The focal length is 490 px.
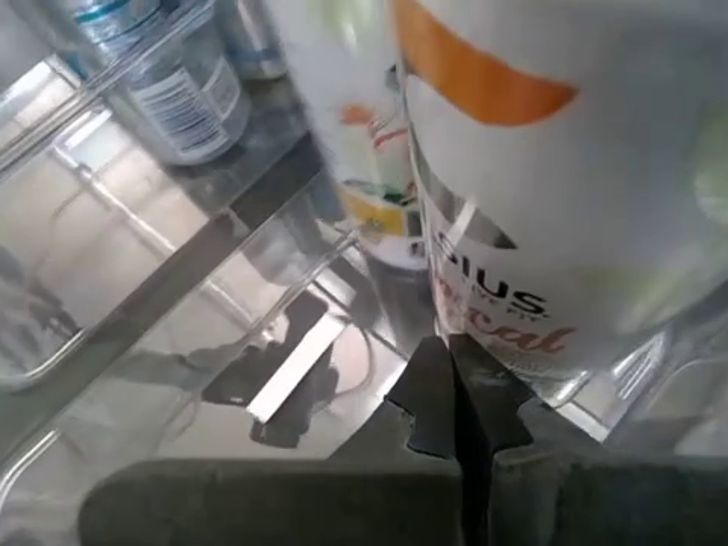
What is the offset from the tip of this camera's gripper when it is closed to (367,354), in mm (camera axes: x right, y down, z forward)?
(-15, 10, 69)

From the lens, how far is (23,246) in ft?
0.73

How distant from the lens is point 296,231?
204 millimetres

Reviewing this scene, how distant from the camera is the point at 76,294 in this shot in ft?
0.69

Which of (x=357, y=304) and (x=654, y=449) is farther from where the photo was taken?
(x=357, y=304)

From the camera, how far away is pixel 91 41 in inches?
6.38

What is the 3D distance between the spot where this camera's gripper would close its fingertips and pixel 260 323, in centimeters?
9.8

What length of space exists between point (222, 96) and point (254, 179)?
0.04 meters

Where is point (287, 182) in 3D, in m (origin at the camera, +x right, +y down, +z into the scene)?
(-0.033, -0.039, 0.214)

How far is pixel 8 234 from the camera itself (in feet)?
0.75

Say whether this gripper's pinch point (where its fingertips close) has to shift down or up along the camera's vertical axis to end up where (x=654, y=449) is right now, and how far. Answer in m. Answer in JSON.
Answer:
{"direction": "down", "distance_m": 0.037}

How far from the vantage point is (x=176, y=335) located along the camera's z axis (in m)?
0.19

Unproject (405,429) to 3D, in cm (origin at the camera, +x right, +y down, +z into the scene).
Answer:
(0.6, 2.1, 6.5)

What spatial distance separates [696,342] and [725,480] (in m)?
0.15

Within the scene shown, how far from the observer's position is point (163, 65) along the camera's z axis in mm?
181

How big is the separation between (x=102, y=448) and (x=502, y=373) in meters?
0.16

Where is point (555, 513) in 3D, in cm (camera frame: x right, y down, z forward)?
(1.9, 2.3, 4.6)

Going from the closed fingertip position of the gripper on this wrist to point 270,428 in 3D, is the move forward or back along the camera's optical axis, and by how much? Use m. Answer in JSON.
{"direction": "forward", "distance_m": 0.064}

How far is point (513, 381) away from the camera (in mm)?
81

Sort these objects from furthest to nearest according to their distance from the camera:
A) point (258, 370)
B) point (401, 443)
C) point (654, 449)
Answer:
point (258, 370) > point (654, 449) > point (401, 443)

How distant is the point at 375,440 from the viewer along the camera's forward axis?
0.06 m

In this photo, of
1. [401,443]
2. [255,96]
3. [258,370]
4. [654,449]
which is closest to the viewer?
[401,443]

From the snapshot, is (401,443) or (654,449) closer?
(401,443)

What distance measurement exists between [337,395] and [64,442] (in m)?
0.10

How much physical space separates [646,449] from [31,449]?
0.703 ft

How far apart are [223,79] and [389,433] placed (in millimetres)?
190
